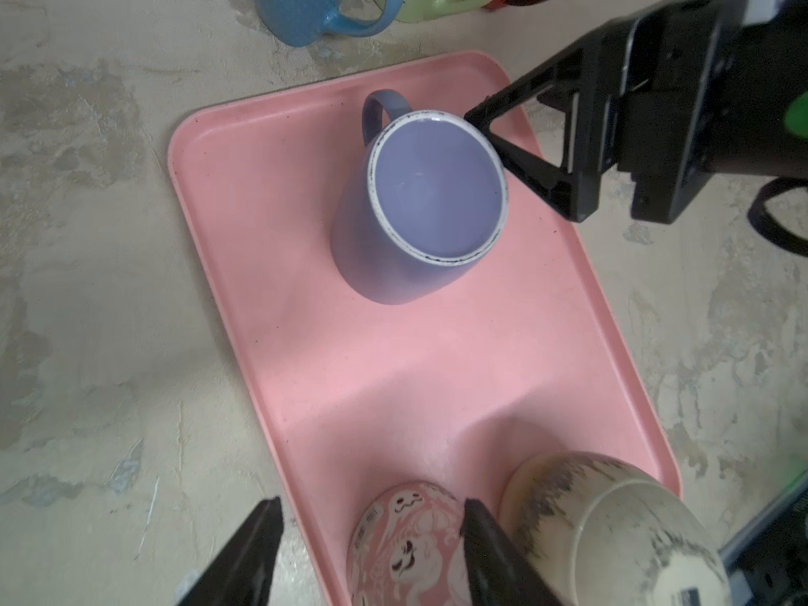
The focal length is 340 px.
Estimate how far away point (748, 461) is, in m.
0.297
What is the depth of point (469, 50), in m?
0.275
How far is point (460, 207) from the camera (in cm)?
17.3
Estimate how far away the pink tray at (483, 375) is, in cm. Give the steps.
True span: about 27.2 cm
Edges: (244, 374), (583, 249)
Span in pixels = sqrt((583 - 244)^2 + (374 - 249)^2) = 361 px
Distance from the camera = focal length * true span / span in pixels = 340 * 27.2 / 361 = 25.6 cm
